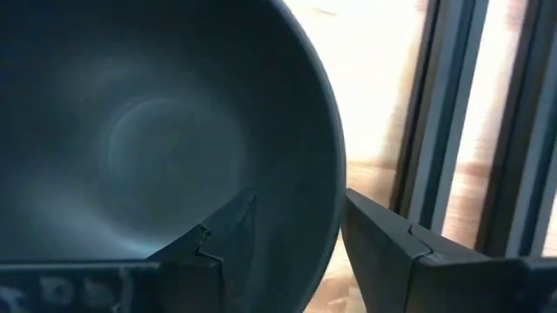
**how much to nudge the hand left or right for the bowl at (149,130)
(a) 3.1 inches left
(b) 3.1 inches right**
(a) 3.1 inches left

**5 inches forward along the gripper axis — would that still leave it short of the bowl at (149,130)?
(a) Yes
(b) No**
(b) No

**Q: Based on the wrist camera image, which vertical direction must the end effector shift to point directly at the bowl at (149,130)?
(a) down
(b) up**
(b) up

